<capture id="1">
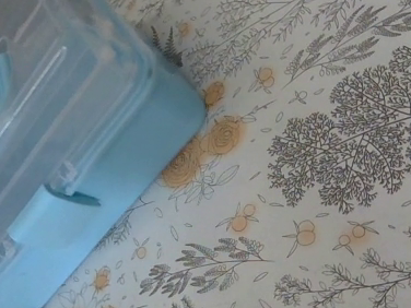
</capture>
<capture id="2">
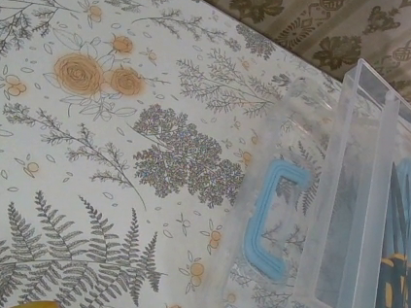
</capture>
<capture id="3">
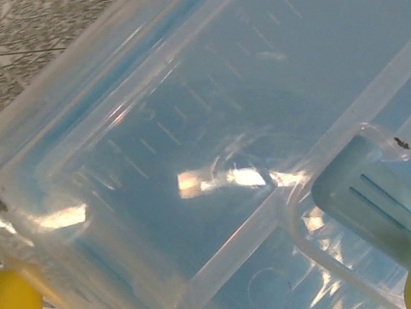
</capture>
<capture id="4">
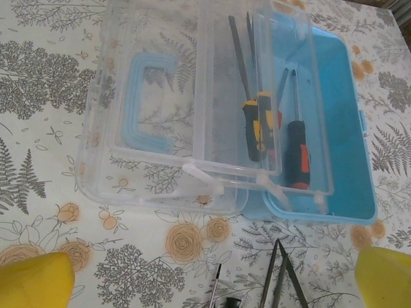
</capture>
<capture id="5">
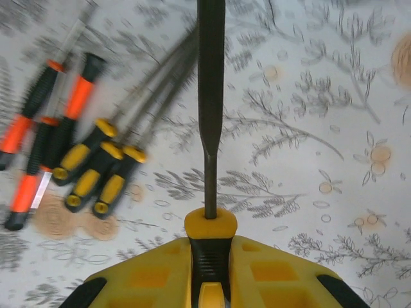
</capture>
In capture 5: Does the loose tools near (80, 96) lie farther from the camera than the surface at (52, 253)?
No

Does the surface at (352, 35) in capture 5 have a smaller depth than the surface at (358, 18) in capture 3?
Yes

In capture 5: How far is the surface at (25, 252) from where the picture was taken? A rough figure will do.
About 0.21m

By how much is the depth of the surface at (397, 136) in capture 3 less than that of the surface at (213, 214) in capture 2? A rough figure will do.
0.14m

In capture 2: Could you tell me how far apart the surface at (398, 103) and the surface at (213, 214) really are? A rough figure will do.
About 0.21m

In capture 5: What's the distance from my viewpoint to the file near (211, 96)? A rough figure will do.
About 0.08m

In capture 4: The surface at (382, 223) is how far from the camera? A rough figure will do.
About 0.42m

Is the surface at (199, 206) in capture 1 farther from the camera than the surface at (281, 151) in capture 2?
No

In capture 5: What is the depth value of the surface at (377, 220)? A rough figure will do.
About 0.18m

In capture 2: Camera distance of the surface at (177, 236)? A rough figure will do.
About 0.33m

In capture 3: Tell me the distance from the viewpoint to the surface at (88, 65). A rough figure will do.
About 0.20m

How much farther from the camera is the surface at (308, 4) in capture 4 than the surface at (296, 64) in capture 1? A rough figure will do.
0.24m

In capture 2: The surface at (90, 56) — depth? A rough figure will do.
About 0.35m

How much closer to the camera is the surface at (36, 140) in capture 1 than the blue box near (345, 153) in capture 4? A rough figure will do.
0.10m

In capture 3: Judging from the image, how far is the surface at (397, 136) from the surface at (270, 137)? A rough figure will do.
About 0.08m

